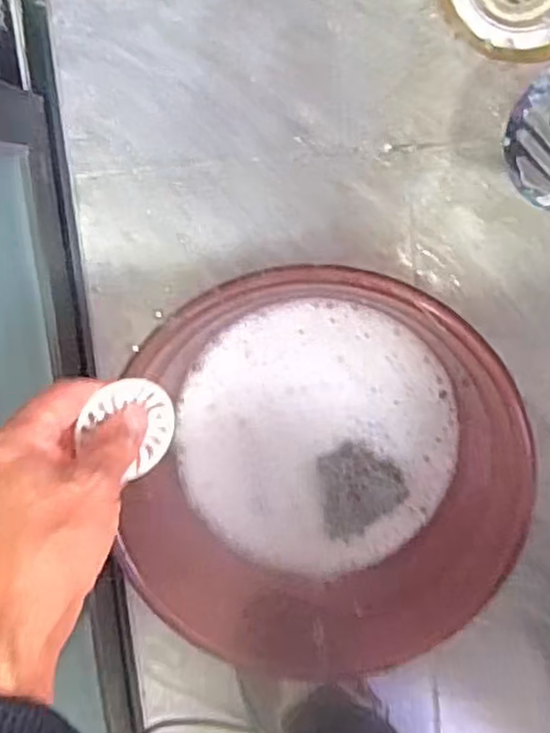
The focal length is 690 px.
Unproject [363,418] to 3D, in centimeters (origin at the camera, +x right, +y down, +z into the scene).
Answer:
(7.7, 4.4, 60.1)

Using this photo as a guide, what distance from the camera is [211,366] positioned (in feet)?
1.968

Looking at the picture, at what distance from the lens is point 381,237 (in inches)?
22.70

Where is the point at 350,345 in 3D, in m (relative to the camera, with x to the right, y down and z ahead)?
(0.064, -0.018, 0.584)

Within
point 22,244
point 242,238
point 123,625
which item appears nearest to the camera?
point 22,244

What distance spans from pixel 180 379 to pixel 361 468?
6.75 inches

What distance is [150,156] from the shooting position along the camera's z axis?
1.902 feet

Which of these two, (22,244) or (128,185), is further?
(128,185)

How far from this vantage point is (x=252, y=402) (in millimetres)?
606

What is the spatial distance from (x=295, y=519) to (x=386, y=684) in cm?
20.1

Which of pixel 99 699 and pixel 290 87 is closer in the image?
pixel 290 87

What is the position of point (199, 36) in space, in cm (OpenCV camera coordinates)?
(-6.2, -27.0, 55.6)

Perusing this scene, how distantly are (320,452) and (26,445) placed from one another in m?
0.316

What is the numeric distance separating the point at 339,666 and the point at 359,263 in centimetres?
34.8

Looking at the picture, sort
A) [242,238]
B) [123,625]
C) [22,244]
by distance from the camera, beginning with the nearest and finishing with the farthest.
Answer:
[22,244]
[242,238]
[123,625]

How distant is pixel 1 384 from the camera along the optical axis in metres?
0.534

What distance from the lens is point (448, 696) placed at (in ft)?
2.235

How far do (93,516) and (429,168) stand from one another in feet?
1.294

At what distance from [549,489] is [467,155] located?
0.983 feet

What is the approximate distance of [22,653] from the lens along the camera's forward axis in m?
0.293

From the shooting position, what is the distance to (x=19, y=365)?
0.543 m

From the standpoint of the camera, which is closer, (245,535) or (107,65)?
(107,65)

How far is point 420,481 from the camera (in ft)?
2.011
